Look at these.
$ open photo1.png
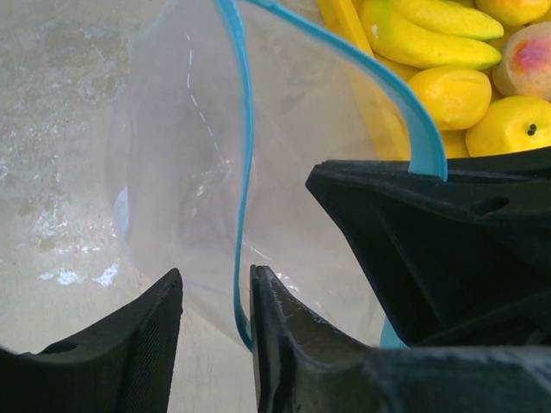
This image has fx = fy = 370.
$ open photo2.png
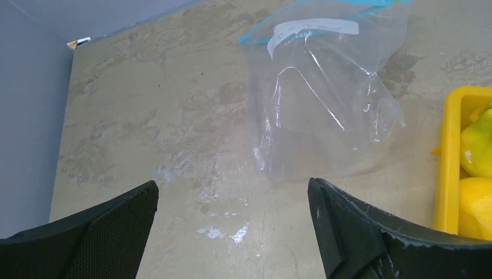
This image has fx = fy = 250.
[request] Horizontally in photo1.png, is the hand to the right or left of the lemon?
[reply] Left
